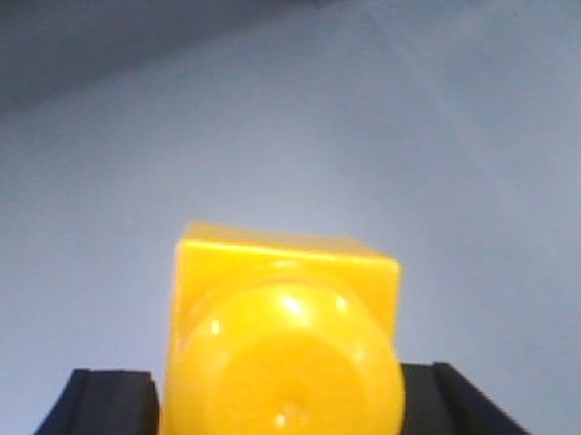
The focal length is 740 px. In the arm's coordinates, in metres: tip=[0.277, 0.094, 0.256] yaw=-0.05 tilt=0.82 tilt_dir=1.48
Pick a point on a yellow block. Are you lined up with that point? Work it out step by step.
Yellow block: at (282, 419)
Spot straight below the gripper: (262, 408)
Error right in the picture ≈ 0.000 m
Error up in the picture ≈ -0.007 m
Picture right, in the arm's axes = (cos(yaw), sin(yaw)) = (cos(-0.05), sin(-0.05)) = (0.999, -0.050)
Picture up, in the arm's axes = (-sin(yaw), cos(yaw)) = (0.050, 0.999)
Move = error right × picture right + error up × picture up = 0.000 × (0.999, -0.050) + (-0.007) × (0.050, 0.999) = (0.000, -0.007) m
Target = tip + move = (0.277, 0.094) + (0.000, -0.007) = (0.277, 0.087) m
Length of the move = √(0.000² + (-0.007)²) = 0.007 m
Lined up (within 0.02 m)? 0.007 < 0.02, so yes
